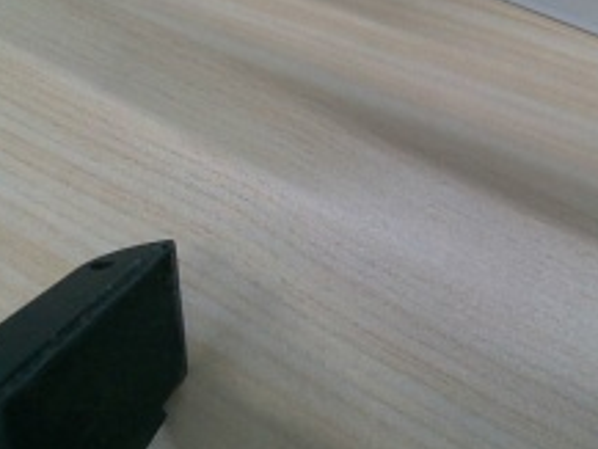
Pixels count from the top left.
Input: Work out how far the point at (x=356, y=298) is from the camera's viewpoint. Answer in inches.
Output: 4.1 in
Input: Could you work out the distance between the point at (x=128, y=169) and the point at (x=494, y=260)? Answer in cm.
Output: 7.2 cm
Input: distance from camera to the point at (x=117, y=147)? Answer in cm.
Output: 12.7 cm
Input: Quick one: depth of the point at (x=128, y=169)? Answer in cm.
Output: 12.4 cm
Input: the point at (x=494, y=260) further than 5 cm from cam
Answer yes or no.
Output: yes
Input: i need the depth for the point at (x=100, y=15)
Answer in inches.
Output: 5.7 in
